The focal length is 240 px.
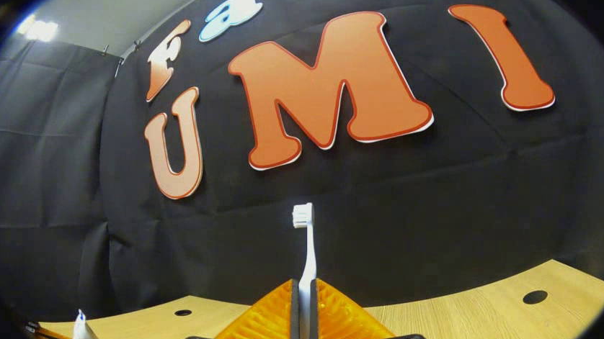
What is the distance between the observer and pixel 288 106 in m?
0.455

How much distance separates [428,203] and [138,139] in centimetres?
90.5

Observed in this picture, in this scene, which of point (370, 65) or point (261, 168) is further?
point (261, 168)

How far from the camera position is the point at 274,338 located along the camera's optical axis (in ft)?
0.236

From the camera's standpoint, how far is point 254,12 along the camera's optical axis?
48.8 cm

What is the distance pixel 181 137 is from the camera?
59.1 centimetres

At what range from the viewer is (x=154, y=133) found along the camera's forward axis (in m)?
0.647

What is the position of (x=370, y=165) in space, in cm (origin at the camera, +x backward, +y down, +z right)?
(-40.8, -1.0, 12.5)

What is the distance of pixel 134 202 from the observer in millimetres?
693

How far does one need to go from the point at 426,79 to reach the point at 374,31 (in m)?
0.152

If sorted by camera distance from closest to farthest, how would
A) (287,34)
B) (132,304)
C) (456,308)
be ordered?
1. (456,308)
2. (287,34)
3. (132,304)

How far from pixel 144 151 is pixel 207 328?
66.3 centimetres

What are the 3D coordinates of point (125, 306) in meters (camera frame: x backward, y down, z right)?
(-0.528, 0.579, -0.678)

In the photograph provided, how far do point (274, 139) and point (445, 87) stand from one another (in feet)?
1.171

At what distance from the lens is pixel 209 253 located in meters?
0.584

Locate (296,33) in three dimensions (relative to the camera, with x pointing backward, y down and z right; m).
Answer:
(-0.435, -0.347, -0.011)

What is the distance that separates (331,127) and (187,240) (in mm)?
563

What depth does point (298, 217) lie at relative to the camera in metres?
0.180

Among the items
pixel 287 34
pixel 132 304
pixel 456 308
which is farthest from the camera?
pixel 132 304

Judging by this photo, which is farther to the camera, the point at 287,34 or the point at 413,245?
the point at 287,34

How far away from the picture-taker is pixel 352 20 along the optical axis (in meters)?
0.383

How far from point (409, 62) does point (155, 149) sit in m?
0.752
